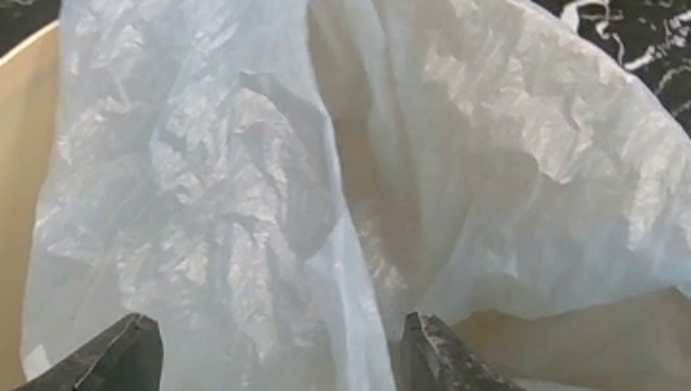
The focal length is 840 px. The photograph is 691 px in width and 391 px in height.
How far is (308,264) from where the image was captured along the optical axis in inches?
7.56

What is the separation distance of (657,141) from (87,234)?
15.0 cm

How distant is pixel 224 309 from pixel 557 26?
4.69 inches

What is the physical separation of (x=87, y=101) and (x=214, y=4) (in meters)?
0.041

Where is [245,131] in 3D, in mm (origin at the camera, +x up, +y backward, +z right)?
(15, -203, -24)

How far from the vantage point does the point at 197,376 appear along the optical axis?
0.200 m

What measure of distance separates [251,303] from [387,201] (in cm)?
9.9

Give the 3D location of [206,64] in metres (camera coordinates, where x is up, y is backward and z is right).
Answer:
(0.032, -0.205, -0.034)

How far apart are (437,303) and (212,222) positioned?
0.113m

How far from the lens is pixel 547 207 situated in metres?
0.234

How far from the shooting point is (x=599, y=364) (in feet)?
0.865

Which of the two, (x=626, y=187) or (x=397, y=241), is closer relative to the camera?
(x=626, y=187)

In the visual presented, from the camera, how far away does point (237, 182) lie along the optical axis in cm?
20.2

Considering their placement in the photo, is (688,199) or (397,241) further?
(397,241)

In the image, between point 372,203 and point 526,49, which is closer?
point 526,49

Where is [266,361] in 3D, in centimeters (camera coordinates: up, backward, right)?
(-3.9, -19.5, -1.9)

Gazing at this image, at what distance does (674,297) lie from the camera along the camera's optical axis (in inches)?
8.95

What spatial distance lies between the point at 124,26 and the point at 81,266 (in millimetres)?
62

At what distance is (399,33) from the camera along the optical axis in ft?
0.805

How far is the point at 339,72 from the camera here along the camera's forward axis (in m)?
0.260

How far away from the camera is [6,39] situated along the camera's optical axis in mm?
500
